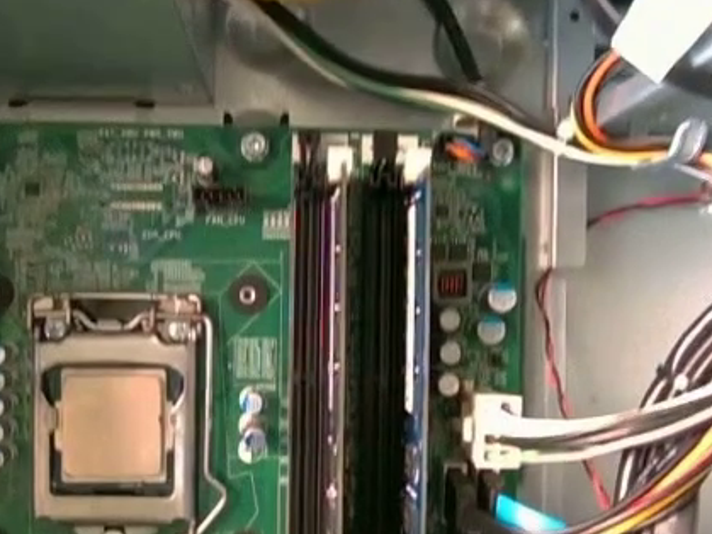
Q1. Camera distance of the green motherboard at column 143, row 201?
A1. 0.196 metres

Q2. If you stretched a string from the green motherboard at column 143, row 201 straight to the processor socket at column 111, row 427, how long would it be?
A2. 0.066 metres

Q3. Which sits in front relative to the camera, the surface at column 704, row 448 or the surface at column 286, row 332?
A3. the surface at column 704, row 448

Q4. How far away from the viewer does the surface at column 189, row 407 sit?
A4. 0.187 metres

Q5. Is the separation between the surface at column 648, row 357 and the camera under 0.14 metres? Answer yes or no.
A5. no

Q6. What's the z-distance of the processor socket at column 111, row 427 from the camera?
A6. 0.183 metres

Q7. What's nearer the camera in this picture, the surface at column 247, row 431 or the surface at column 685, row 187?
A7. the surface at column 247, row 431

